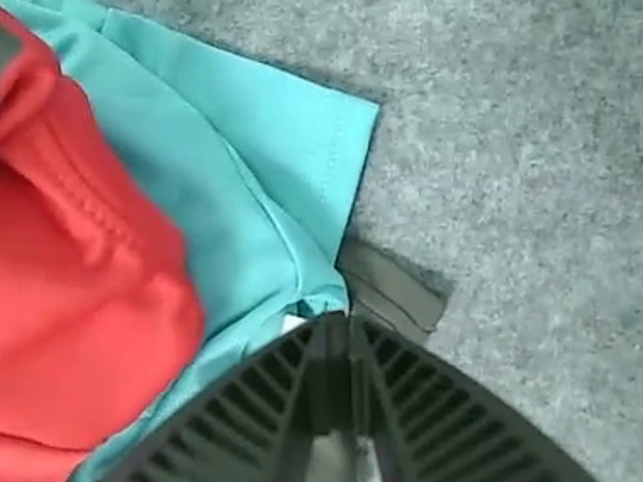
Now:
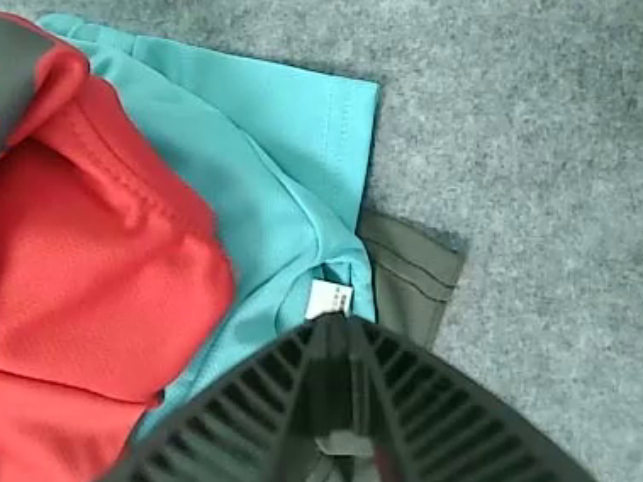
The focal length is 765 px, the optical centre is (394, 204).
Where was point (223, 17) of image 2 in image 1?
[210, 2]
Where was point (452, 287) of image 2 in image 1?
[429, 331]
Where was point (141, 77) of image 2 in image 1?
[110, 59]
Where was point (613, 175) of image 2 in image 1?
[614, 233]
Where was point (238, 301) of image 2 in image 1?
[204, 340]
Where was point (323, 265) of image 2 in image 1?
[299, 302]
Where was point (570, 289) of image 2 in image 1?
[553, 345]
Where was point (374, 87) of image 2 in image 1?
[372, 107]
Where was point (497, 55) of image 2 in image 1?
[511, 88]
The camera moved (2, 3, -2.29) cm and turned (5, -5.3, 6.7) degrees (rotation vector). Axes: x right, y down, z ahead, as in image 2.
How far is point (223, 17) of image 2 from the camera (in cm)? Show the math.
In image 1: (210, 2)
Lens distortion: small
Corrected for the turn = (210, 2) rotated by (-5, 5.3, -6.7) degrees = (268, 93)
Shift in y = 93 - 17 = 76 px
Pixels from centre = 93 - 204 = -111 px
Depth = (focal length · move down - pixels from centre · move ahead) / shift = (765 · 3 - (-111) · (-2.29)) / 76 = (2295 - 254.19) / 76 = 2040.81 / 76 = 26.9 cm
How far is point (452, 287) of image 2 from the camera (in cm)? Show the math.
In image 1: (429, 331)
Lens distortion: small
Corrected for the turn = (429, 331) rotated by (-5, 5.3, -6.7) degrees = (521, 393)
Shift in y = 393 - 287 = 106 px
Pixels from centre = 393 - 204 = 189 px
Depth = (focal length · move down - pixels from centre · move ahead) / shift = (765 · 3 - 189 · (-2.29)) / 106 = (2295 - (-432.81)) / 106 = 2727.81 / 106 = 25.7 cm
